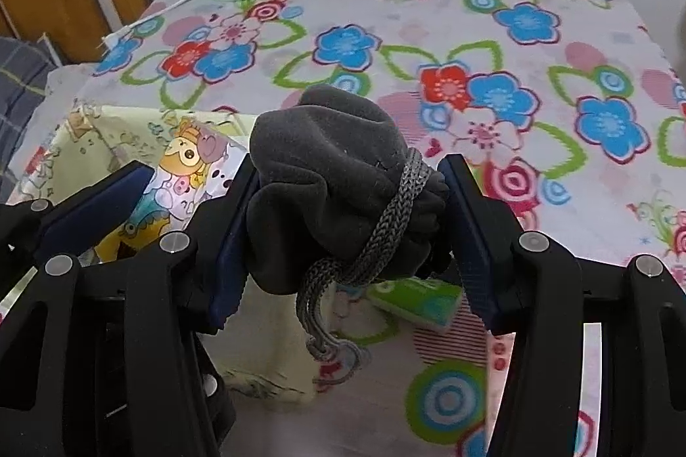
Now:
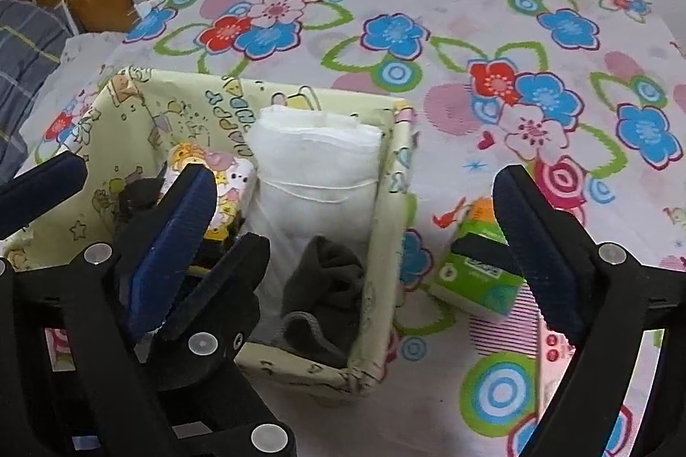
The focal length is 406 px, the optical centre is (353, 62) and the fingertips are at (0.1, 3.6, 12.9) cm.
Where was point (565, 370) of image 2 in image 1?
[507, 374]
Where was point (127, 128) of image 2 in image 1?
[88, 160]
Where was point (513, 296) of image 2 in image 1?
[452, 306]
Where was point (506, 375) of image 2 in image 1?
[453, 384]
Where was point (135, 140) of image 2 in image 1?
[96, 171]
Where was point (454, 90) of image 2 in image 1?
[402, 99]
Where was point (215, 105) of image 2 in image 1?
[158, 135]
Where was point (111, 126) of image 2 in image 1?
[72, 160]
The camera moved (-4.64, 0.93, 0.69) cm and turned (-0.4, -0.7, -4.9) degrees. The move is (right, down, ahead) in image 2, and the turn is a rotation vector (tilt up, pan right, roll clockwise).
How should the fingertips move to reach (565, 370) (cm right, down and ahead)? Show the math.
Same point in image 1: (507, 374)
Lens distortion: too large to triangulate
Estimated depth ≈ 16.9 cm
Right of the camera ≈ 13.0 cm
Down from the camera ≈ 19.0 cm
From the fingertips = (right, down, depth) − fingertips = (13.0, 19.0, 16.9) − (0.1, 3.6, 12.9) = (12.9, 15.4, 4.0) cm
Would closing now pinch that exact spot? no
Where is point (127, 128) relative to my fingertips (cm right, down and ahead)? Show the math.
Same point in image 1: (88, 160)
Lens distortion: too large to triangulate
Estimated depth ≈ 24.7 cm
Right of the camera ≈ -15.6 cm
Down from the camera ≈ 4.6 cm
From the fingertips = (right, down, depth) − fingertips = (-15.6, 4.6, 24.7) − (0.1, 3.6, 12.9) = (-15.7, 1.0, 11.8) cm
Would closing now pinch that exact spot? no
